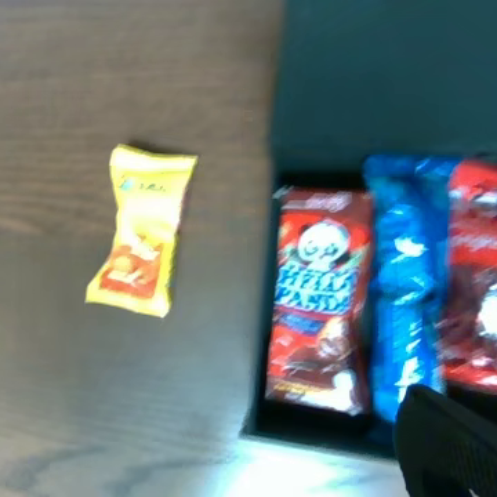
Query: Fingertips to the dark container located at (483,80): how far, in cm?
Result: Around 26.9 cm.
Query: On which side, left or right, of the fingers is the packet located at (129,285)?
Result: Left.
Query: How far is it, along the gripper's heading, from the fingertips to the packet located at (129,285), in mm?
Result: Around 232 mm.
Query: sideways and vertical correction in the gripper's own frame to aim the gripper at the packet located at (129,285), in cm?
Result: Left 4.4 cm; down 10.8 cm.
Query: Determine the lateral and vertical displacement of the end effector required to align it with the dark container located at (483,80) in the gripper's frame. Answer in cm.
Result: Right 17.2 cm; up 4.7 cm.
